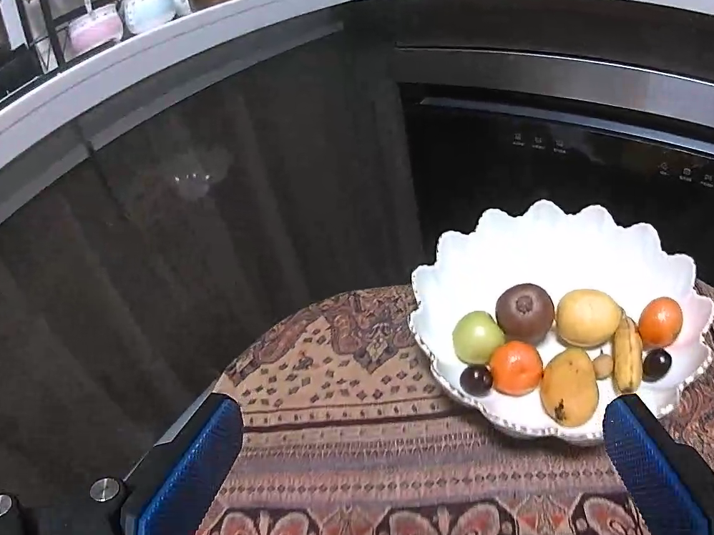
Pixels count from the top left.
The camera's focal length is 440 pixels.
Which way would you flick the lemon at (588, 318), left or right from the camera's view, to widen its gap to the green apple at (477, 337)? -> right
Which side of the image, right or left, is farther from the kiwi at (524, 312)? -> left
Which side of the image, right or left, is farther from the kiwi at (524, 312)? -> left
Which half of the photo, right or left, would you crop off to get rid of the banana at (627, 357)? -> right
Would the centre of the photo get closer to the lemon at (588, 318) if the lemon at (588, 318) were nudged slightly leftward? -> yes
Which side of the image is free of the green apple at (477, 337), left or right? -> left
